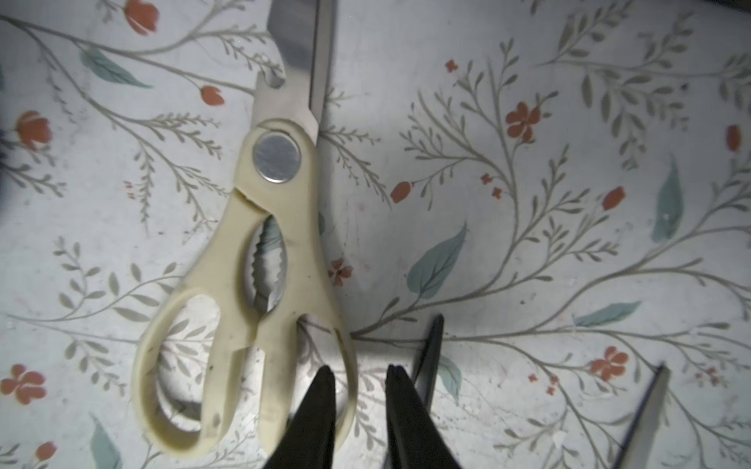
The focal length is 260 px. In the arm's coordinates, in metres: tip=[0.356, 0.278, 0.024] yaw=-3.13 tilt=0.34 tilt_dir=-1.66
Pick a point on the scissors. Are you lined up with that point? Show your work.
Scissors: pixel (277, 162)
Going straight down, the gripper lands at: (364, 355)
Error right in the image ≈ -0.031 m
Error up in the image ≈ 0.071 m
Image right, in the arm's axes = (cos(yaw), sin(yaw)) = (cos(-3.13), sin(-3.13)) = (-1.000, -0.012)
Image up, in the arm's axes = (-sin(yaw), cos(yaw)) = (0.012, -1.000)
Move = error right × image right + error up × image up = -0.031 × (-1.000, -0.012) + 0.071 × (0.012, -1.000) = (0.032, -0.071) m
Goal = tip + move = (0.356, 0.278) + (0.032, -0.071) = (0.388, 0.207) m
Distance to move = √(0.032² + (-0.071)²) = 0.078 m
Lined up (within 0.02 m)? 0.078 ≥ 0.02, so no
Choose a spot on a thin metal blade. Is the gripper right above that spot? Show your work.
Thin metal blade: pixel (640, 438)
Going straight down, the gripper lands at: (364, 355)
Error right in the image ≈ 0.129 m
Error up in the image ≈ -0.041 m
Image right, in the arm's axes = (cos(yaw), sin(yaw)) = (cos(-3.13), sin(-3.13)) = (-1.000, -0.012)
Image up, in the arm's axes = (-sin(yaw), cos(yaw)) = (0.012, -1.000)
Move = error right × image right + error up × image up = 0.129 × (-1.000, -0.012) + (-0.041) × (0.012, -1.000) = (-0.129, 0.039) m
Goal = tip + move = (0.356, 0.278) + (-0.129, 0.039) = (0.227, 0.317) m
Distance to move = √((-0.129)² + 0.039²) = 0.135 m
Lined up (within 0.02 m)? 0.135 ≥ 0.02, so no
